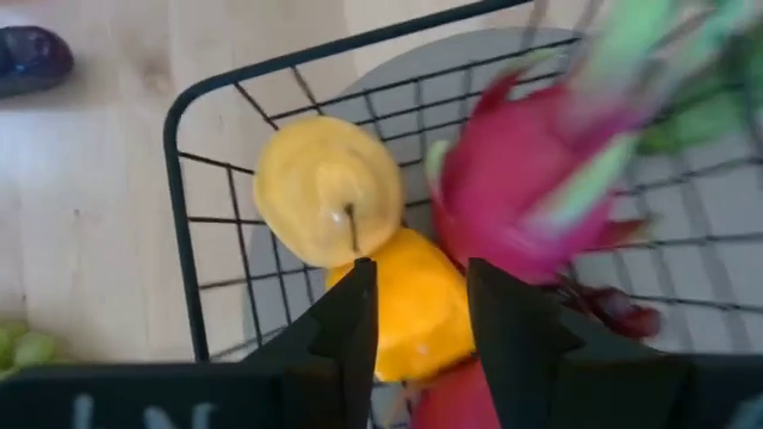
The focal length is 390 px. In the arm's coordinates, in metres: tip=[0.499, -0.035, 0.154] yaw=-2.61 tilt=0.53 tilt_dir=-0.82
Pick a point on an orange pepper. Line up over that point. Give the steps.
Orange pepper: pixel (411, 311)
Going straight down, the gripper lands at: (420, 276)
Gap right in the picture ≈ -0.004 m
Gap up in the picture ≈ -0.016 m
Picture right, in the arm's axes = (cos(yaw), sin(yaw)) = (cos(-2.61), sin(-2.61)) = (-0.862, -0.507)
Picture up, in the arm's axes = (-sin(yaw), cos(yaw)) = (0.507, -0.862)
Move = gap right × picture right + gap up × picture up = -0.004 × (-0.862, -0.507) + (-0.016) × (0.507, -0.862) = (-0.005, 0.016) m
Target = tip + move = (0.499, -0.035) + (-0.005, 0.016) = (0.494, -0.019) m
Distance to move = √((-0.005)² + 0.016²) = 0.017 m
Already lined up (within 0.02 m)? 0.017 < 0.02, so yes
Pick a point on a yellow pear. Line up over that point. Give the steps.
Yellow pear: pixel (328, 197)
Going straight down, the gripper lands at: (420, 276)
Gap right in the picture ≈ -0.040 m
Gap up in the picture ≈ 0.035 m
Picture right, in the arm's axes = (cos(yaw), sin(yaw)) = (cos(-2.61), sin(-2.61)) = (-0.862, -0.507)
Picture up, in the arm's axes = (-sin(yaw), cos(yaw)) = (0.507, -0.862)
Move = gap right × picture right + gap up × picture up = -0.040 × (-0.862, -0.507) + 0.035 × (0.507, -0.862) = (0.052, -0.010) m
Target = tip + move = (0.499, -0.035) + (0.052, -0.010) = (0.551, -0.045) m
Distance to move = √(0.052² + (-0.010)²) = 0.053 m
Already lined up (within 0.02 m)? 0.053 ≥ 0.02, so no
